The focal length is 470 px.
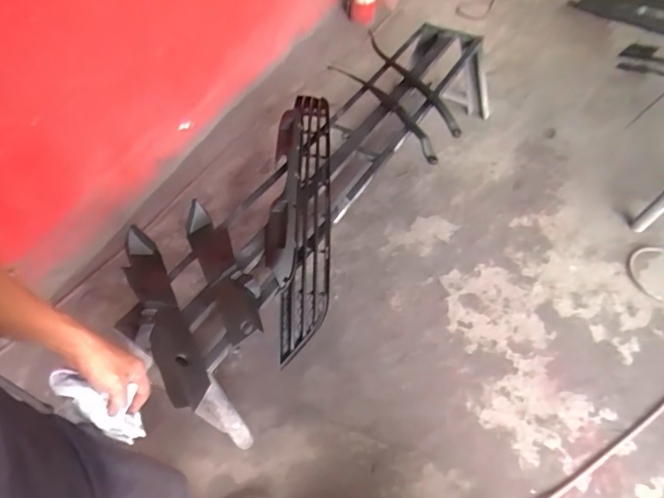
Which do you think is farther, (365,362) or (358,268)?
(358,268)

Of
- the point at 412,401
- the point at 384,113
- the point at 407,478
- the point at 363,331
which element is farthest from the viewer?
the point at 384,113

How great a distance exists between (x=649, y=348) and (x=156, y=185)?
6.080 feet

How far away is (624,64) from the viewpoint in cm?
151.8

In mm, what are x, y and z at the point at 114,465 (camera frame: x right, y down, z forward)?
(-265, 264, 575)

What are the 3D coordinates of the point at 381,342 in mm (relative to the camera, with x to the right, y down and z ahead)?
(154, 290, 1464)

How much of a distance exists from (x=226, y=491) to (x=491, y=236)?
1.160 meters

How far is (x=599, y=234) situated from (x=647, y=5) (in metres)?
1.042

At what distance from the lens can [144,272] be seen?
1.148 metres

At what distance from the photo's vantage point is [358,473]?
48.58 inches

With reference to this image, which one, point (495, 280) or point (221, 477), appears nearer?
point (221, 477)

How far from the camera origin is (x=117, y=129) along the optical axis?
1577 mm

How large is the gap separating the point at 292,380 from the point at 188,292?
0.491 metres

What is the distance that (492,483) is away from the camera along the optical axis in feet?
3.923

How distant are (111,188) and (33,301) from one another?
1309mm

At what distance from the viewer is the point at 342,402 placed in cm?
136.7

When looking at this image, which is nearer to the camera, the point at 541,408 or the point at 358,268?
the point at 541,408

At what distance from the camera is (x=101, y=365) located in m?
0.588

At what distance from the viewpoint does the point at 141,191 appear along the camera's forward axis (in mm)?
1915

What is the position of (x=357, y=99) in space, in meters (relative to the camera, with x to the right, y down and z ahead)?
(0.096, -0.559, 1.766)

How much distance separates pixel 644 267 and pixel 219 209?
147.8cm

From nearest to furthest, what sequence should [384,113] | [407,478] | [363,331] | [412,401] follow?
[407,478] < [412,401] < [363,331] < [384,113]

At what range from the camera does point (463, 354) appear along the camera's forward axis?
55.45 inches
